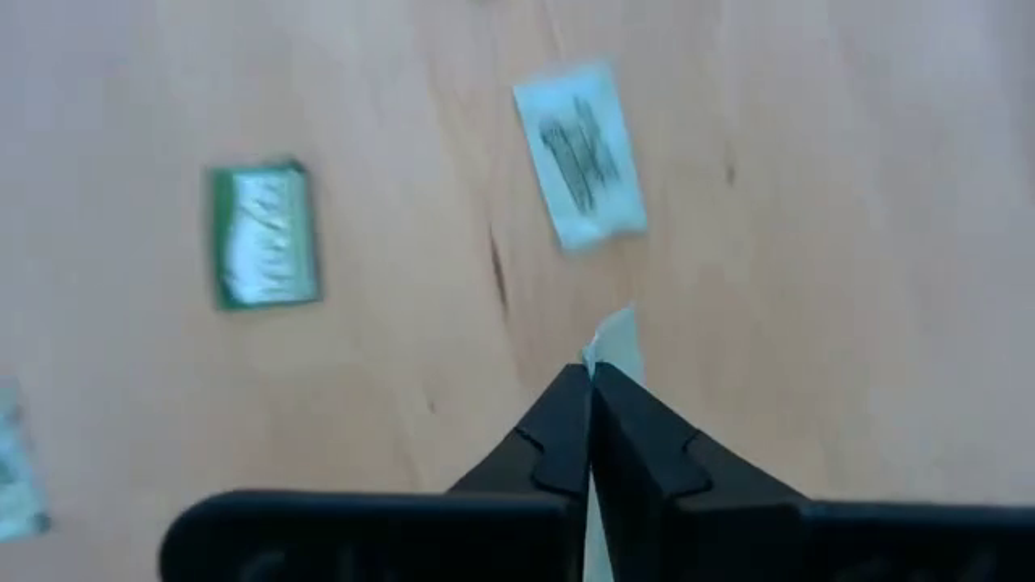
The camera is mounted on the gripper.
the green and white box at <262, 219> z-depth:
19 centimetres
